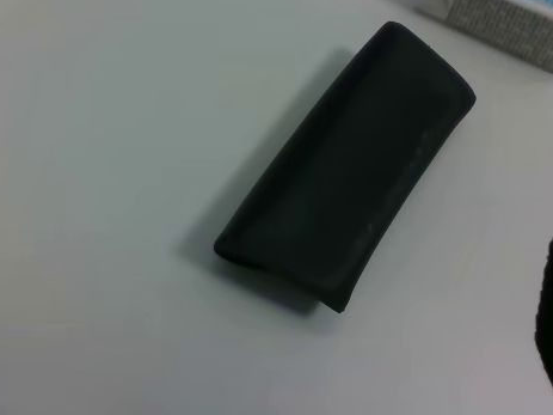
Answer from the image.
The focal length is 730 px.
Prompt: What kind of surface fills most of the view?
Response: A smooth, pale surface

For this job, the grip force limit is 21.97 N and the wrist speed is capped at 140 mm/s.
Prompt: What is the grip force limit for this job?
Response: The grip force limit is 21.97 N.

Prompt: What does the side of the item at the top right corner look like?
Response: It has a speckled grey texture.

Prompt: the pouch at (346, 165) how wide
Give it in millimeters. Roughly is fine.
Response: 70mm

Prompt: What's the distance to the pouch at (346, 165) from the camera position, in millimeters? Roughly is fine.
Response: 385mm

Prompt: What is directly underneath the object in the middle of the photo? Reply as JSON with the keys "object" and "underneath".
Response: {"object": "black case-like object", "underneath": "pale surface"}

